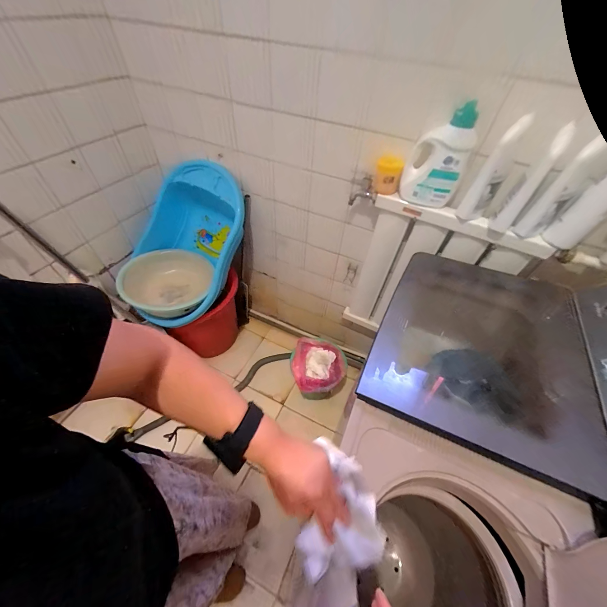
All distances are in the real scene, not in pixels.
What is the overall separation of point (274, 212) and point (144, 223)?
0.73m

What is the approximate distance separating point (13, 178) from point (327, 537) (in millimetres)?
1417

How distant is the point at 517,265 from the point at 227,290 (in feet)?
3.88

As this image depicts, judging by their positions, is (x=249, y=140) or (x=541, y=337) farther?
(x=249, y=140)

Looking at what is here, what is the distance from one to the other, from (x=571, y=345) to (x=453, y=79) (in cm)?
76.4

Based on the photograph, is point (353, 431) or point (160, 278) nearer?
point (353, 431)

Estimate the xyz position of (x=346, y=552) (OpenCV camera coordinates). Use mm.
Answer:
(61, 350, 370)

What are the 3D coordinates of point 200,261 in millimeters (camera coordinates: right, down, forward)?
(-553, -226, 1409)

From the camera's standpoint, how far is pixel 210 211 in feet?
4.26

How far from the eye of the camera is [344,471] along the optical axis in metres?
0.42

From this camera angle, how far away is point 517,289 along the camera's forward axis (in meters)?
0.78

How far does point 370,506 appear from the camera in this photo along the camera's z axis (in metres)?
0.40

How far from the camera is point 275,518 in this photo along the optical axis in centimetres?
113.4

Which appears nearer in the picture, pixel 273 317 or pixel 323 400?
pixel 323 400

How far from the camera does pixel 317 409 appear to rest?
4.816 ft

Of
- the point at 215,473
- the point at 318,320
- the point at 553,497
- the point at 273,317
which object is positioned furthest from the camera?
the point at 273,317

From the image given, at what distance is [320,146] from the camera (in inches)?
36.12

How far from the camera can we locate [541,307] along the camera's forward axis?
75.4 centimetres

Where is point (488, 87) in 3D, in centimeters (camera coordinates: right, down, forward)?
(43.5, -50.6, 61.7)

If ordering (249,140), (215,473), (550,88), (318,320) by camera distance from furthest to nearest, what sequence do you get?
(318,320) → (215,473) → (249,140) → (550,88)

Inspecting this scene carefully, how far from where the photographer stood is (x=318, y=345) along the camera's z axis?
136.8 centimetres

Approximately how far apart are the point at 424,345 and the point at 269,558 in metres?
1.04

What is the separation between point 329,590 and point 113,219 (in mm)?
1584
